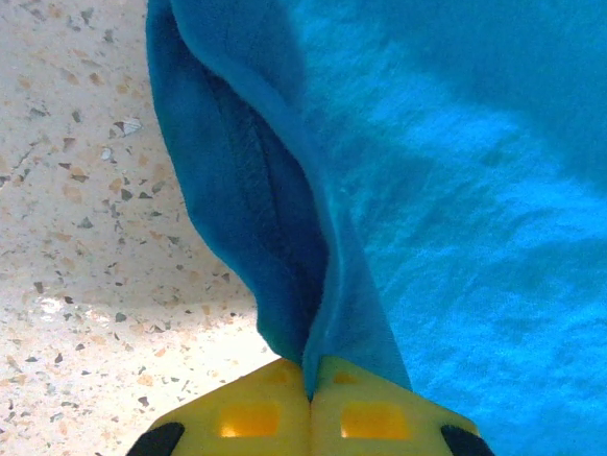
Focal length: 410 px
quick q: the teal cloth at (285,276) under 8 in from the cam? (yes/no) Yes
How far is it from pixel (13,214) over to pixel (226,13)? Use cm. Between pixel (13,214) and pixel (226,13), the distance is 6.7 cm.
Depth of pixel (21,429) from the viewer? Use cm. Looking through the camera, pixel (21,429) is about 10.7 cm away.
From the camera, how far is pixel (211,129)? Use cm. Pixel (211,129) is at a depth of 9.6 cm.
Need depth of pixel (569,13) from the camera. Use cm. From the viewpoint of this photo, pixel (569,13) is 10.8 cm away.
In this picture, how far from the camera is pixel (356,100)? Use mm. The camera is separated from pixel (356,100) by 104 mm.
